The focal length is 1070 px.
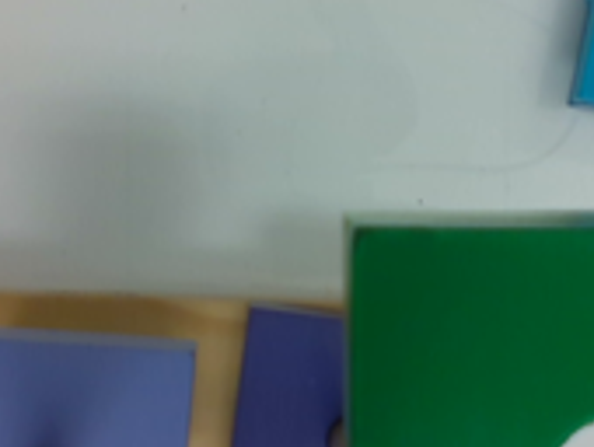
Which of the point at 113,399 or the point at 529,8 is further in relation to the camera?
the point at 529,8

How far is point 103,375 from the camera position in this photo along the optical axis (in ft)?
0.98

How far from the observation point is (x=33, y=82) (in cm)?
38.2

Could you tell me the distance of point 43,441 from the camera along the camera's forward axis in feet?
0.98

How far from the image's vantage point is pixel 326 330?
35.2cm

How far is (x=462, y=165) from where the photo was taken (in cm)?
39.0

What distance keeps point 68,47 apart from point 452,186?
14.7 cm

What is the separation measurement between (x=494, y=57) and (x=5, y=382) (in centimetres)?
20.6

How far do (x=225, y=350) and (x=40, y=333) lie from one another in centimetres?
7.8

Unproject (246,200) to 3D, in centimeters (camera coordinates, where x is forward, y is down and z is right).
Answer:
(38.7, -0.8, -1.8)

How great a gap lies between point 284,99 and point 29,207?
9.8 centimetres

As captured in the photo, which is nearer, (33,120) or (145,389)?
(145,389)

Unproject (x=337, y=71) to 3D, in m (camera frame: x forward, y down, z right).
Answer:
(0.387, -0.055, 0.015)

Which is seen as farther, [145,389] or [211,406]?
[211,406]

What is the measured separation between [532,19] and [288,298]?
13.6 cm

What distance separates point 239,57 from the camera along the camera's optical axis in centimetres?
38.5

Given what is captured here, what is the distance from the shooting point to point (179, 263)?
15.22 inches

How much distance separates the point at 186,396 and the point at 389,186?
12.5 centimetres

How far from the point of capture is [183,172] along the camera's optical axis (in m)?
0.39

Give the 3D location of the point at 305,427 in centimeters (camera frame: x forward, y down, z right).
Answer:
(35.3, 6.7, 0.3)

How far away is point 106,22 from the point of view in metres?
0.38
